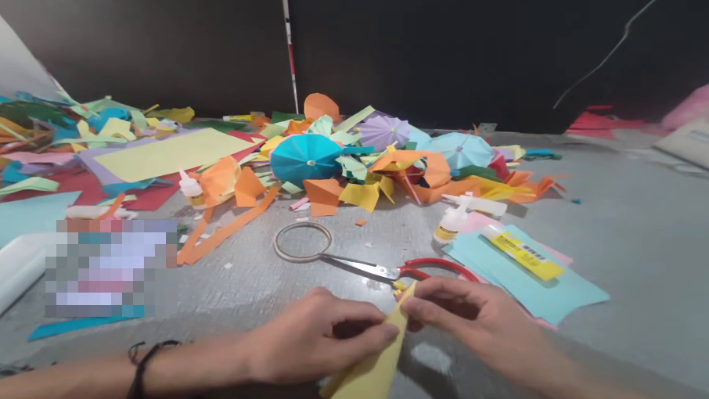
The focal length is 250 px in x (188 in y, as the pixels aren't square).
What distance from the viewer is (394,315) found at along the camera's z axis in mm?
236

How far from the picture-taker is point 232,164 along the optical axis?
0.40 metres

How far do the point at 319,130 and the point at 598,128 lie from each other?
0.91 meters

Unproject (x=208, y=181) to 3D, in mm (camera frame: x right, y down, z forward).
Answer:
(-235, -39, 383)

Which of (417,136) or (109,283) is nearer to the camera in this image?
(109,283)

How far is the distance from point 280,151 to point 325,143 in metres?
0.09

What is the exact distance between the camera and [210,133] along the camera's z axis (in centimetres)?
67.4

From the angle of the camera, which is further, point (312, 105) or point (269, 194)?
point (312, 105)

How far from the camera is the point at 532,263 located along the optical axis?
0.36 metres

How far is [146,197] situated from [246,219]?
0.21 metres

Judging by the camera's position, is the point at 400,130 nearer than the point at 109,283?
No

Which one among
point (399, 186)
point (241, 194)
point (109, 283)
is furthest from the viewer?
point (399, 186)

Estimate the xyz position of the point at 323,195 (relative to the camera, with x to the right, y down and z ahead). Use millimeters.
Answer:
(-56, -9, 443)

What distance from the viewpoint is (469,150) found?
0.55 m

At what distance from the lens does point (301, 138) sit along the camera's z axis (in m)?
0.44

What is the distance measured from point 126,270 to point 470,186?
22.47 inches

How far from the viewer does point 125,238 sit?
0.31m

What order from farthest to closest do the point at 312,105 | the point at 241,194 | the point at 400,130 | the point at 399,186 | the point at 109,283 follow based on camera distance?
the point at 312,105 > the point at 400,130 > the point at 399,186 > the point at 241,194 > the point at 109,283

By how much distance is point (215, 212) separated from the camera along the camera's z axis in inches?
16.37

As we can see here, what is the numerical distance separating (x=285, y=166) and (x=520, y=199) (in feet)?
1.45

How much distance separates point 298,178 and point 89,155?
52.7 cm

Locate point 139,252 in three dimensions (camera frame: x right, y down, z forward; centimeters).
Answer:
(-29.7, 9.8, 32.4)

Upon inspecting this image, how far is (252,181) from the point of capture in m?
0.43
